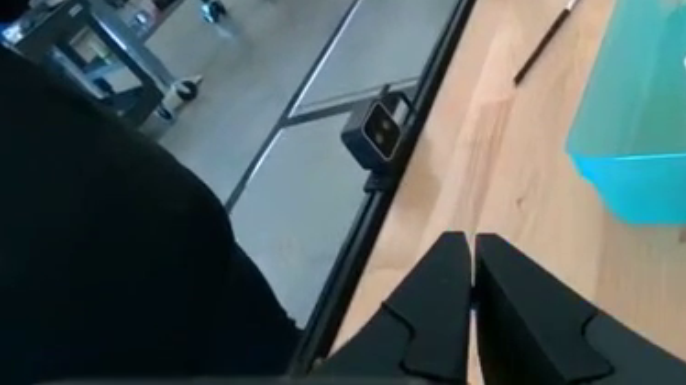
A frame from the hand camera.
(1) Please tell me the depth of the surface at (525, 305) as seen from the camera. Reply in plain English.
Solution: The surface at (525, 305) lies at roughly 7.5 cm from the camera.
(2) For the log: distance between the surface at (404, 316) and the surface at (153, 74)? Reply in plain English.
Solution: As the crow flies, the surface at (404, 316) to the surface at (153, 74) is 374.2 cm.
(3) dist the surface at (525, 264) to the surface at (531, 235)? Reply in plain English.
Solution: The distance of the surface at (525, 264) from the surface at (531, 235) is about 32.6 cm.
